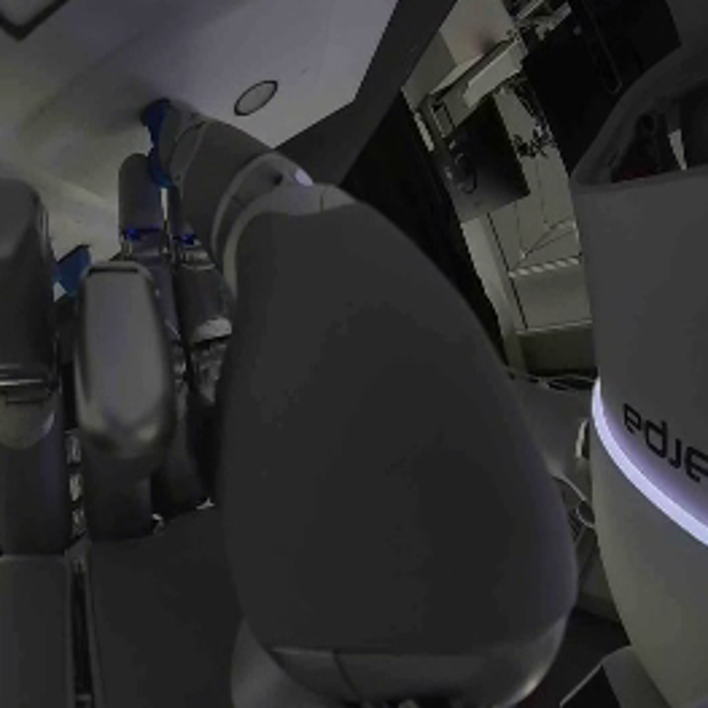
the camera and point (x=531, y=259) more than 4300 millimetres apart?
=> No.
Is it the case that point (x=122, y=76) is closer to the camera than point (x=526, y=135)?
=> Yes.
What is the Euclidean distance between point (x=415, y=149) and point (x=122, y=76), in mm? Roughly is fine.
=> 1359 millimetres.
